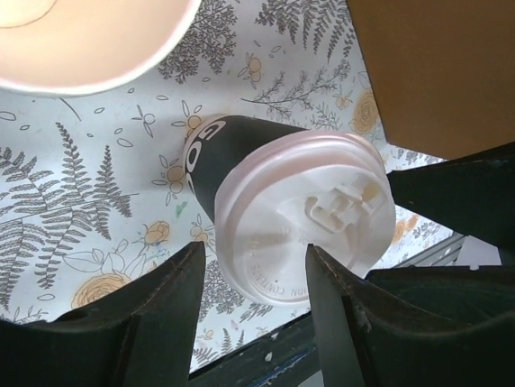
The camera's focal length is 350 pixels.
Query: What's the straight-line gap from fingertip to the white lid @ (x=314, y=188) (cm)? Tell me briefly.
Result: The white lid @ (x=314, y=188) sits 3.6 cm from the gripper's fingertips.
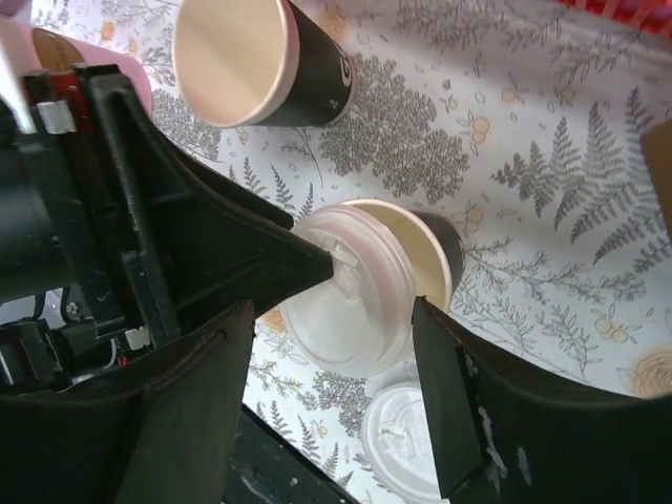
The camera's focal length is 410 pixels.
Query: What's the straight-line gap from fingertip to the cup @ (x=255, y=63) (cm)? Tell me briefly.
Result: The cup @ (x=255, y=63) sits 20.9 cm from the gripper's fingertips.
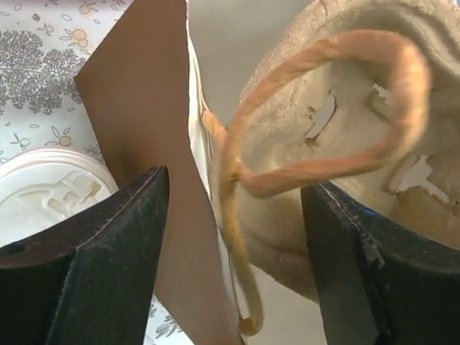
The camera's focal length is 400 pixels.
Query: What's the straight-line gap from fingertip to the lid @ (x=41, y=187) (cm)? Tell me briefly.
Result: The lid @ (x=41, y=187) sits 14.4 cm from the gripper's fingertips.
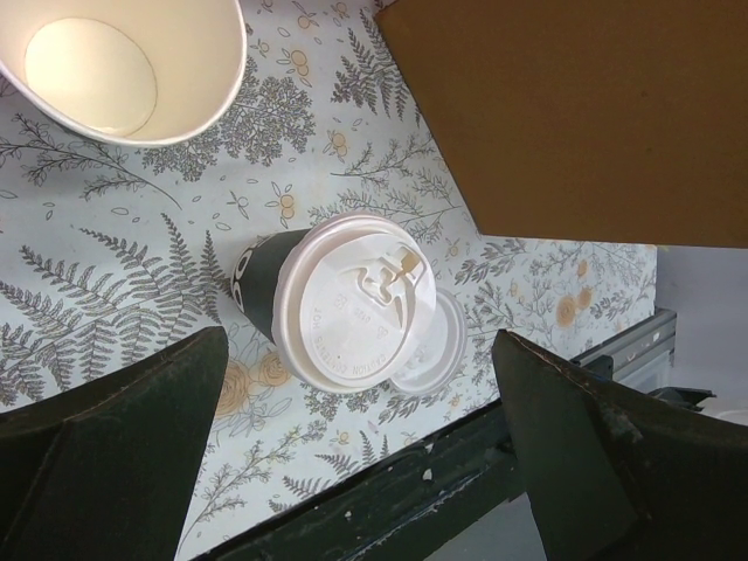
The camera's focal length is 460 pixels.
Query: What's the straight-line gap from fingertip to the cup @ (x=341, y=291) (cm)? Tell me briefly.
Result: The cup @ (x=341, y=291) sits 6.8 cm from the gripper's fingertips.
